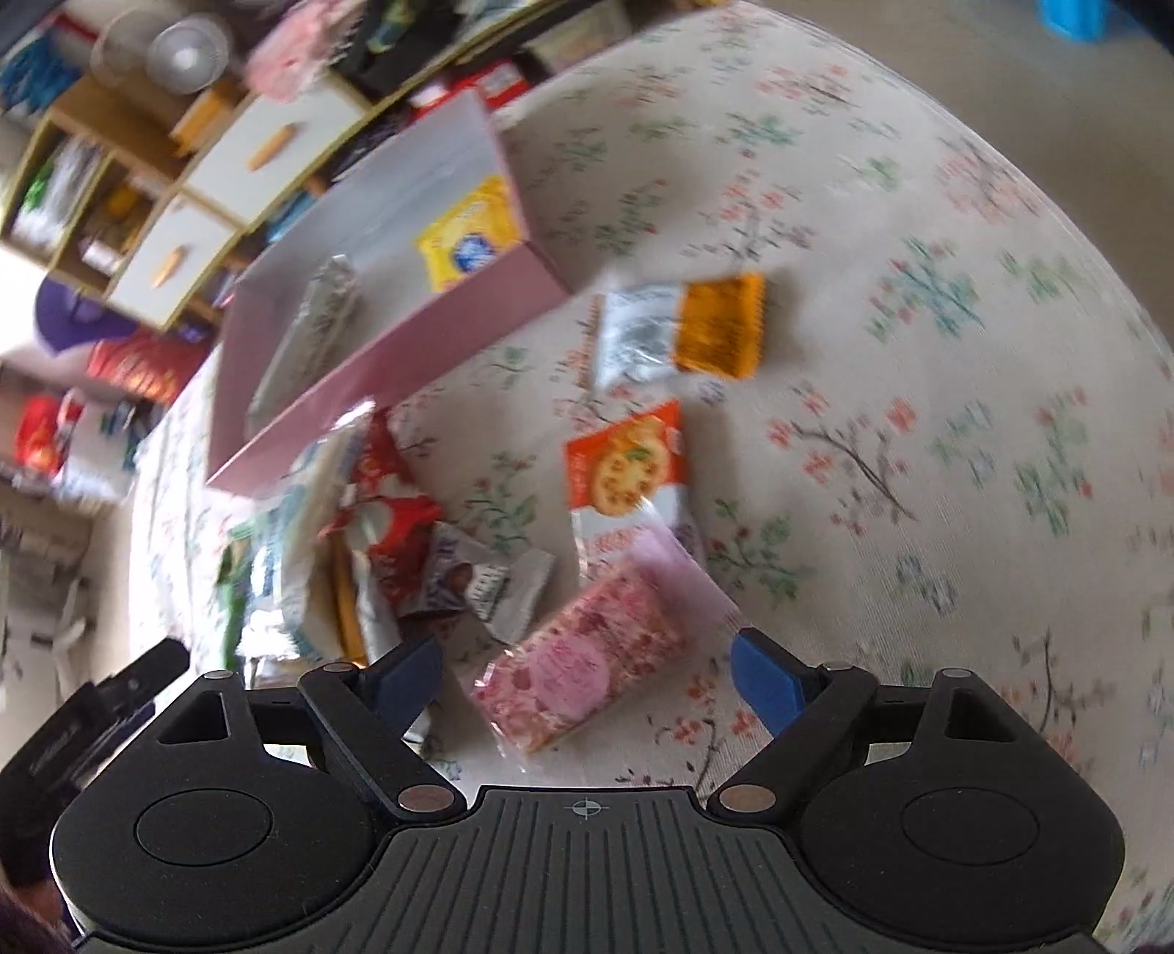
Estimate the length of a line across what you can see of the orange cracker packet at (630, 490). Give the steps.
True size ≈ 4.5 cm
Edge pixels: (570, 500), (686, 482)
Apparent size = √((686 - 570)² + (500 - 482)²) = 117 px
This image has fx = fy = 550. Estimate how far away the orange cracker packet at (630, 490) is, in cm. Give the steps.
Distance = focal length · true size / apparent size = 550 · 4.5 / 117 = 21.2 cm
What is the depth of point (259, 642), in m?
0.206
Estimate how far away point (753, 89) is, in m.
0.236
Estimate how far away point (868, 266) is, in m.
0.185
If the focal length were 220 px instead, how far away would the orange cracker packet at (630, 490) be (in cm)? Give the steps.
Distance = focal length · true size / apparent size = 220 · 4.5 / 117 = 8.5 cm
